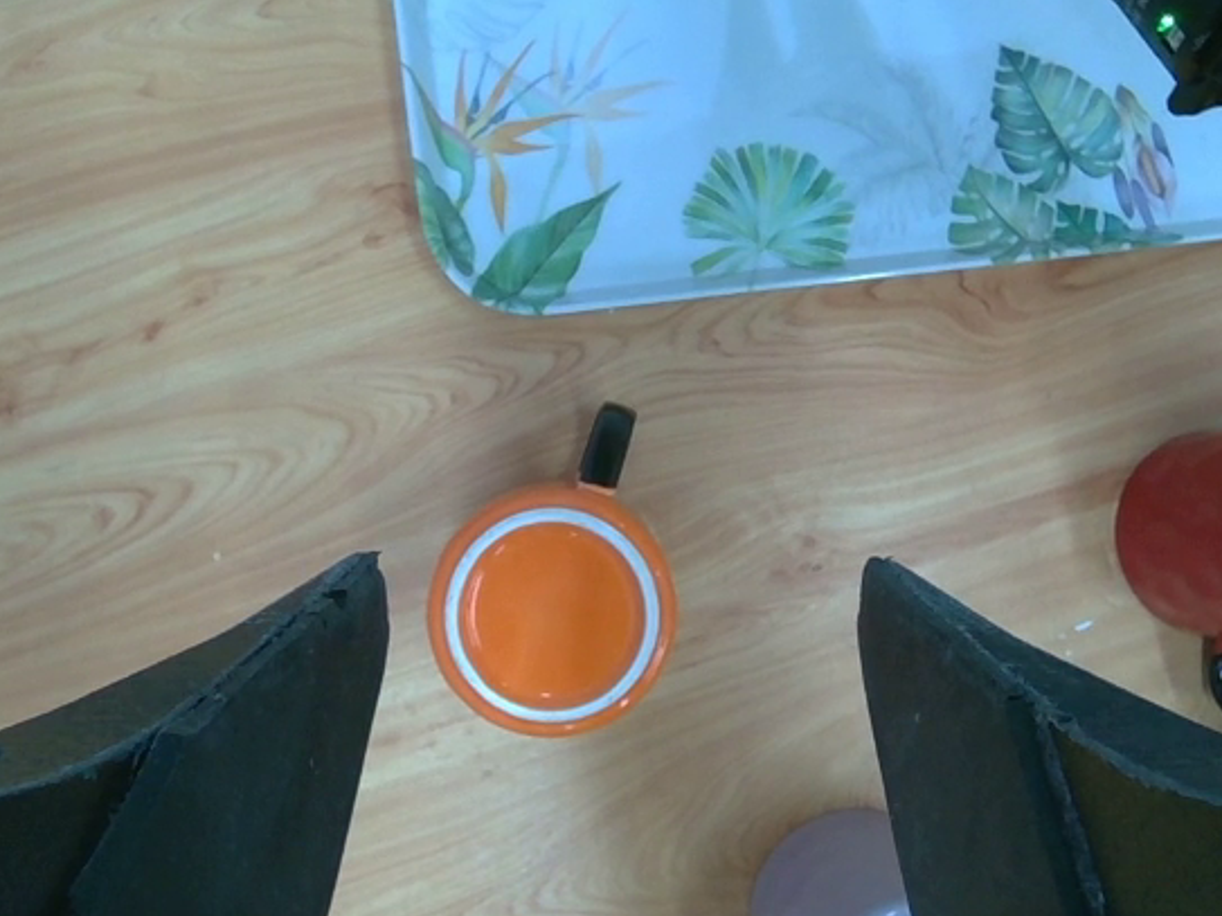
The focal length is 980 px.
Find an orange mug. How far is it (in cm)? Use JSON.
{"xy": [550, 602], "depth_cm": 31.9}
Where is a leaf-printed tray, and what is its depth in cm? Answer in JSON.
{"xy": [748, 100], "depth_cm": 40.8}
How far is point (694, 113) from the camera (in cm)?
40.7
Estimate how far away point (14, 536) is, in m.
0.388
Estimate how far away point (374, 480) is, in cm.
39.9
